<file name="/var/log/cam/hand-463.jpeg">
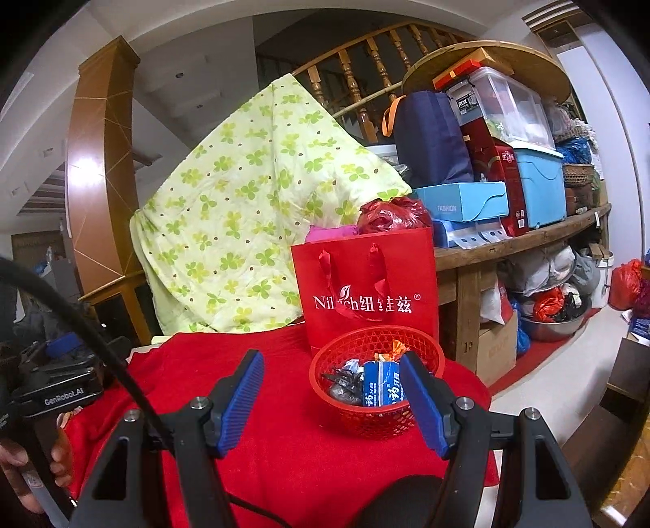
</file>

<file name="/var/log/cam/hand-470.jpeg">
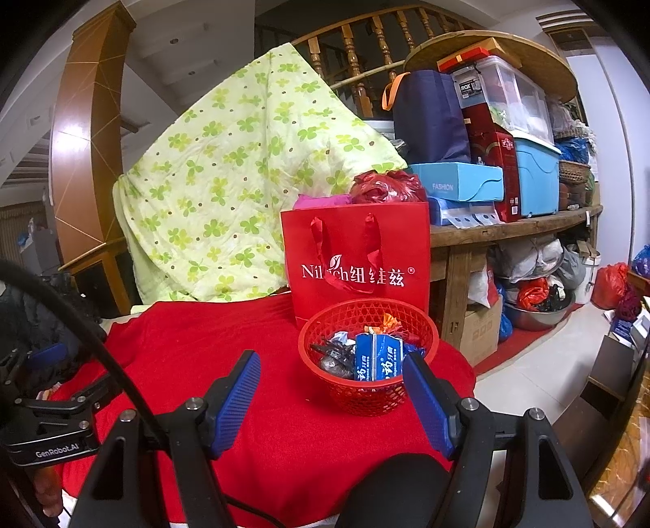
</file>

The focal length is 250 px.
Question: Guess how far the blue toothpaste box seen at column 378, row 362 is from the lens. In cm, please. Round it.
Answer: 36cm

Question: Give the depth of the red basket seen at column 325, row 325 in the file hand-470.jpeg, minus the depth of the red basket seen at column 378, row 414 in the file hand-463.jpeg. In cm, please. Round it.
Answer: 16cm

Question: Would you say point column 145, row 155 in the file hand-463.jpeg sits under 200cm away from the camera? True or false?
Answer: False

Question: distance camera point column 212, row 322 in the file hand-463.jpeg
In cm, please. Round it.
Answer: 112cm

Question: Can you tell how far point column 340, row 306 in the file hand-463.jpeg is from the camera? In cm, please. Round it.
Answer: 60cm

